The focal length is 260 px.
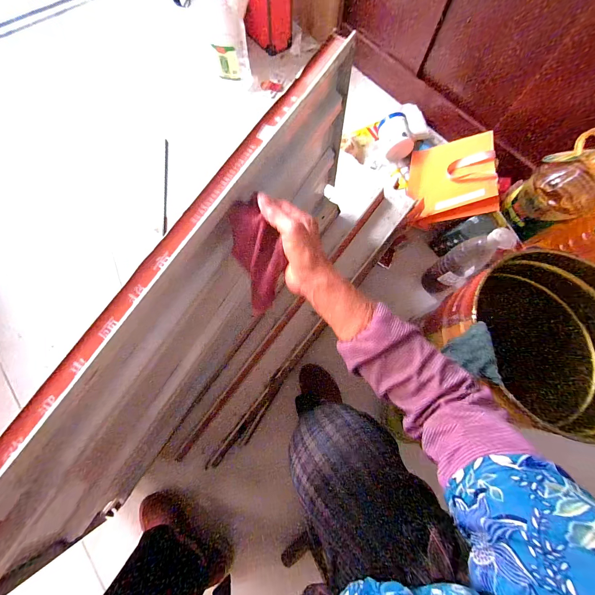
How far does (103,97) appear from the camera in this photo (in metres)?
1.140

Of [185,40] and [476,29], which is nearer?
[476,29]

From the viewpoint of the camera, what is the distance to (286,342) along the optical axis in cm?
66.0

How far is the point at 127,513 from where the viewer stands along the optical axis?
0.653 m

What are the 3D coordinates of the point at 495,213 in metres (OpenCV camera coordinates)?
(0.569, -0.241, 0.751)

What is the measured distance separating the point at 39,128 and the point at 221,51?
879 millimetres

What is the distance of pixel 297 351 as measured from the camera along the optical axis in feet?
2.187

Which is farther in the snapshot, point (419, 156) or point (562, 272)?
point (419, 156)

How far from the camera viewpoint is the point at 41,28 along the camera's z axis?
117.3 cm

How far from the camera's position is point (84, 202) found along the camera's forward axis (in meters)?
1.192

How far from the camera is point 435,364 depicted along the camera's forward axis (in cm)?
27.0

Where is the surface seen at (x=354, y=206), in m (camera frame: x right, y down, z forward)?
(0.159, -0.255, 0.729)

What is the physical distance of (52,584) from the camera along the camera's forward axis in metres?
0.527

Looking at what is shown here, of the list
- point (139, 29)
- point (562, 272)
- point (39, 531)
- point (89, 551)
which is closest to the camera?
point (39, 531)

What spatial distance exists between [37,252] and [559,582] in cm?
148.4

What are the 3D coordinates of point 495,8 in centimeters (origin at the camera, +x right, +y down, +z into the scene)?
(55.6, -80.9, 73.3)

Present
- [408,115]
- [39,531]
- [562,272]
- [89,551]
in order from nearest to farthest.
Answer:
[39,531], [562,272], [89,551], [408,115]

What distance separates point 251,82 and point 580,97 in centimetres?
105.9

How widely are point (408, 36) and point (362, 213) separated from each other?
75.6 centimetres

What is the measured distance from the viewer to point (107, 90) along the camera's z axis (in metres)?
1.128

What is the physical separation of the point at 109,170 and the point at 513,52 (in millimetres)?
1578

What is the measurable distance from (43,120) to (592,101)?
1.934m

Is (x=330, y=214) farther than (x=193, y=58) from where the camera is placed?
No
